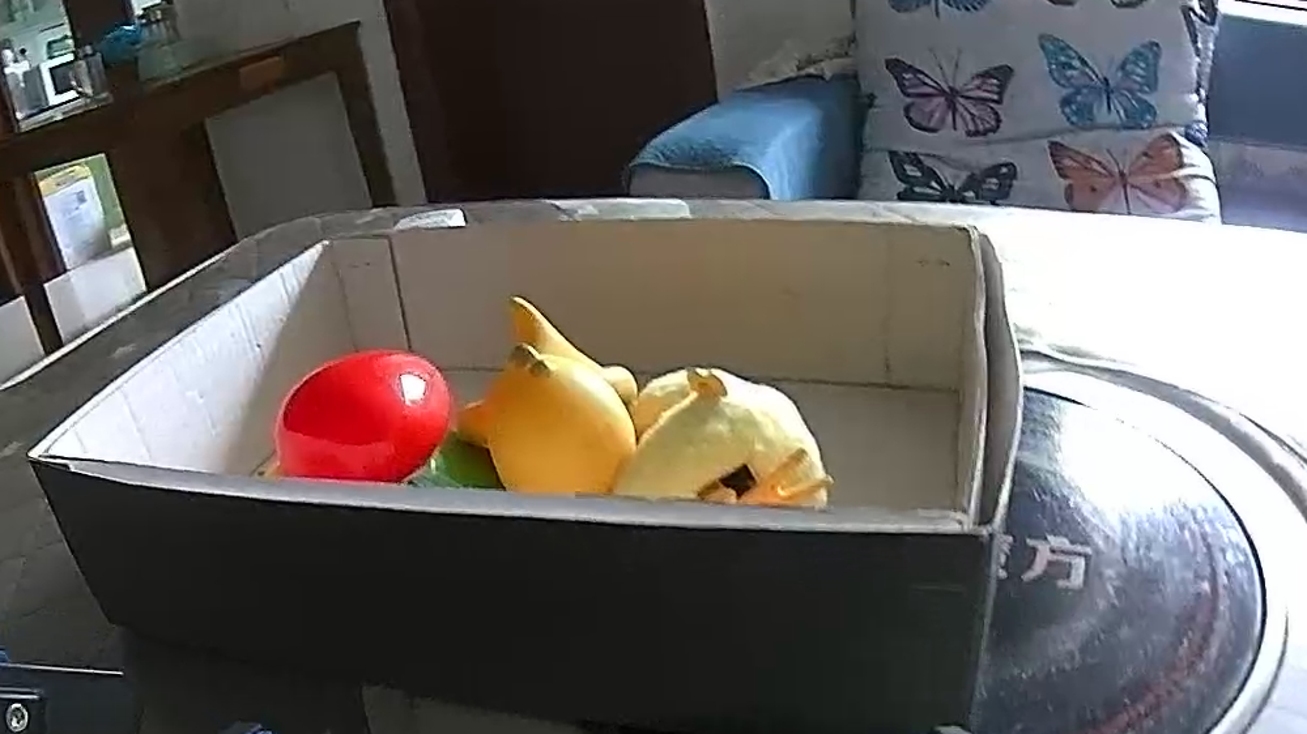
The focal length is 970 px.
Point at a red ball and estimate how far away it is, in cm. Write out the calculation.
Pixel: (367, 415)
Opposite edges: (279, 415), (451, 415)
Size in pixels = 451 − 279 = 172 px
True size ≈ 5.3 cm
Depth = focal length × true size / size in pixels = 970 × 5.3 / 172 = 29.9 cm
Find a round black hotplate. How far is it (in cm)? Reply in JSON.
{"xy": [1129, 587], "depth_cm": 25.2}
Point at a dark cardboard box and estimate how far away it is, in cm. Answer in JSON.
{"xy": [817, 628], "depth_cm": 19.9}
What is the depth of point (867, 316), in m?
0.347
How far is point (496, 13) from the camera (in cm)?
234.9
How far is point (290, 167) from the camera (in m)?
2.682
